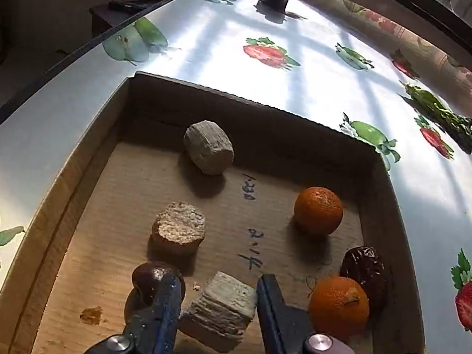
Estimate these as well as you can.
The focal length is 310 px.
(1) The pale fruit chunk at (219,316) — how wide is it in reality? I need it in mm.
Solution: 23 millimeters wide.
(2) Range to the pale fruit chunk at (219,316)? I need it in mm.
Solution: The camera is 117 millimeters from the pale fruit chunk at (219,316).
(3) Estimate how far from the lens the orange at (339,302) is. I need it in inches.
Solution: The camera is 5.7 inches from the orange at (339,302).
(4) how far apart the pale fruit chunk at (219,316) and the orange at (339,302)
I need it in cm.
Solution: Around 6.9 centimeters.
